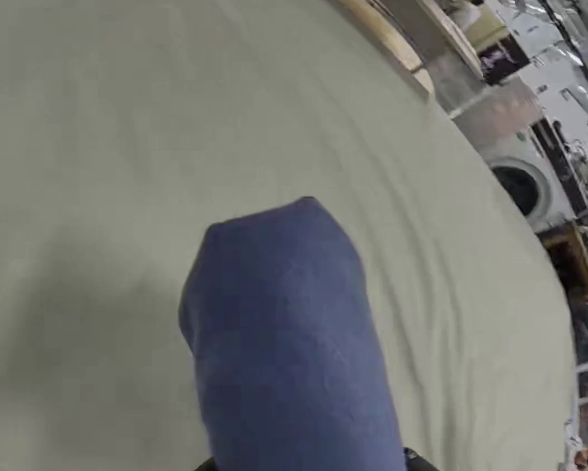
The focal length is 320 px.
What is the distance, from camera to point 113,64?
0.26 meters

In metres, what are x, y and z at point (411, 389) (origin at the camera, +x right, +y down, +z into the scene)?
(0.134, 0.172, 0.315)

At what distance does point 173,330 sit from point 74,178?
0.14m

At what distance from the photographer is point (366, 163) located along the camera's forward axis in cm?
43.8

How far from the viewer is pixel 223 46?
0.36m

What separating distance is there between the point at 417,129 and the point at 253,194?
0.49 metres

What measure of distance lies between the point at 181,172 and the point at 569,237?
72.26 inches

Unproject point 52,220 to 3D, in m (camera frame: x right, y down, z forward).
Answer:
(-0.169, -0.018, 0.185)

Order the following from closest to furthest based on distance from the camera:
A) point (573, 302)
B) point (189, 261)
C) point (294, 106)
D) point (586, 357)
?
1. point (189, 261)
2. point (294, 106)
3. point (586, 357)
4. point (573, 302)

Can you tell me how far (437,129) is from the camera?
29.46 inches

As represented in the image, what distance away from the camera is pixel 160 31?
316 millimetres

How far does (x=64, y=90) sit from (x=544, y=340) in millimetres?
1131

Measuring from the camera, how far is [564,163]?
1073 millimetres

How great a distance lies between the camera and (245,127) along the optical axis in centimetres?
32.7

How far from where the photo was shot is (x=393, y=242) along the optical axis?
39.7 cm

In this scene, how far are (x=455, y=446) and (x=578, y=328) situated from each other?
185.6cm

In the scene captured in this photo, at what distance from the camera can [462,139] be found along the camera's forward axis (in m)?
0.90

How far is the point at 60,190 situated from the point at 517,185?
1.65 metres

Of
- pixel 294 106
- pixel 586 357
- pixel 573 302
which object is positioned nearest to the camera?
pixel 294 106

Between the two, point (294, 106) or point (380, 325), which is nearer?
point (380, 325)

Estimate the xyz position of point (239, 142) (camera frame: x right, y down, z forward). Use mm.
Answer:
(-55, -94, 313)

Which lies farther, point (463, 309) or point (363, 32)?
point (363, 32)

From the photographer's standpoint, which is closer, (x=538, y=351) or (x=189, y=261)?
(x=189, y=261)
